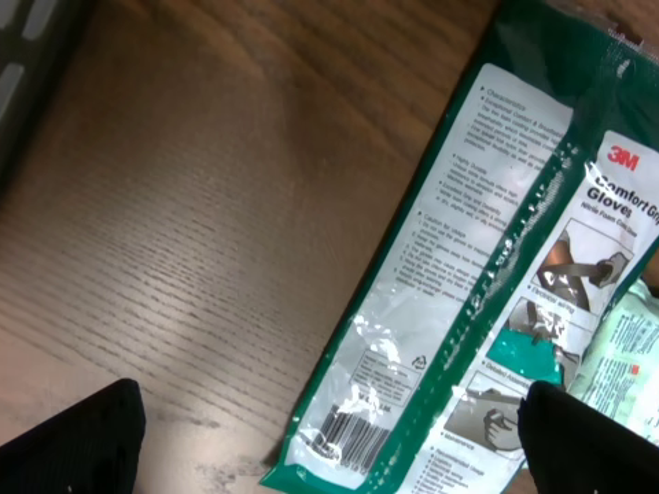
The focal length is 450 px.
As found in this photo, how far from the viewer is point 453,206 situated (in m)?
0.229

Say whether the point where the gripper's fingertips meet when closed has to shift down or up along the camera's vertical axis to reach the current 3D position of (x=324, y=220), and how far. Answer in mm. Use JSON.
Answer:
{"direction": "up", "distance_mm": 48}

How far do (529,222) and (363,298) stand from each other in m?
0.094

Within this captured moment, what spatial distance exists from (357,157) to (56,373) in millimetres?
200

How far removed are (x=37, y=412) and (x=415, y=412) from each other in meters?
0.210

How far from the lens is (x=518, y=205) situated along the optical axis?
0.227 m

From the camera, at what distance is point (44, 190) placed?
21.9 cm

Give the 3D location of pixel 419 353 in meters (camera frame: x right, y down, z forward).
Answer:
(0.049, 0.058, 0.242)

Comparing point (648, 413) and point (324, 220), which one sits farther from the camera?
point (648, 413)

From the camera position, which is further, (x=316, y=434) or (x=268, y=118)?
(x=316, y=434)

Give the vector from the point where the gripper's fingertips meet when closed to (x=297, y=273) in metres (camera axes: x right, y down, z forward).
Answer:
(-0.016, -0.019, 0.145)

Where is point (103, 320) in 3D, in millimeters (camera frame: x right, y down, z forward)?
(-121, 39, 237)

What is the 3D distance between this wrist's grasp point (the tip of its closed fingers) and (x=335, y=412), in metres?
0.164

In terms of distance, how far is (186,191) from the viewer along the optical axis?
226mm

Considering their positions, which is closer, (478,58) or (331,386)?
(478,58)

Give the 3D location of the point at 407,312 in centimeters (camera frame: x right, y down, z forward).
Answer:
(4.1, 3.5, 23.9)

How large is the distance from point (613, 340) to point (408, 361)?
0.379ft

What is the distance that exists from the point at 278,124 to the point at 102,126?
0.279ft

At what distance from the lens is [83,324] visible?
0.236m

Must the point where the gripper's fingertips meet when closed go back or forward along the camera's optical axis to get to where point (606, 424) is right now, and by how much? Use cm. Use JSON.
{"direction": "back", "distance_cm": 2.4}

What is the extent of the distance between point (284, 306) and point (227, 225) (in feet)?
0.176

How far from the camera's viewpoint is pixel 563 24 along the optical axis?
0.216m

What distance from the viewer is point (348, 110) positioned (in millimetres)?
224

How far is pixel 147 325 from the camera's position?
24.0cm

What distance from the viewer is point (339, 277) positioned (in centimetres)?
24.3
